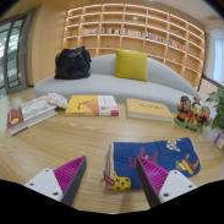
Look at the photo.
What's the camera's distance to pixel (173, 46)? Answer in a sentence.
The distance between the lens and pixel (173, 46) is 203.2 cm.
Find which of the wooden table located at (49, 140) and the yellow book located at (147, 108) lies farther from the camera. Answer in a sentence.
Looking at the wooden table located at (49, 140) and the yellow book located at (147, 108), the one further back is the yellow book.
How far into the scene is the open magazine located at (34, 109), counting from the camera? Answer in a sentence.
The depth of the open magazine located at (34, 109) is 32.3 cm.
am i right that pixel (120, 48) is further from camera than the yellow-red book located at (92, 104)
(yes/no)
yes
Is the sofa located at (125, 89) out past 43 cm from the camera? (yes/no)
yes
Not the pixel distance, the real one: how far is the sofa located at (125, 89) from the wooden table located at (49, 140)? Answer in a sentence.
The estimated distance from the wooden table located at (49, 140) to the sofa located at (125, 89) is 69.2 cm.
